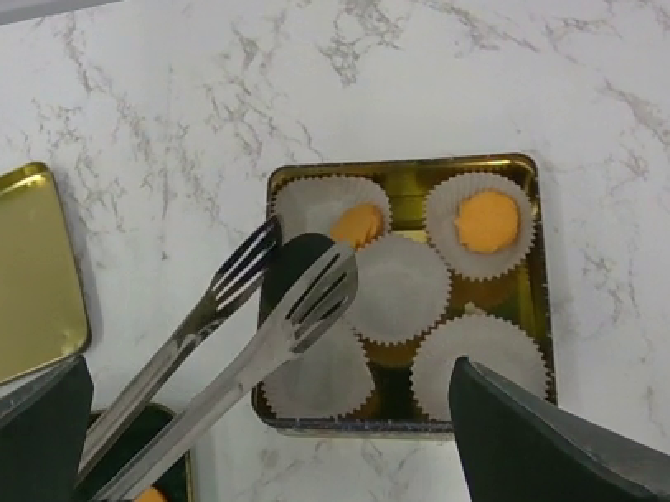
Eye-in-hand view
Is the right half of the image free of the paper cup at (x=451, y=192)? No.
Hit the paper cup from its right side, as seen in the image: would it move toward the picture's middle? Yes.
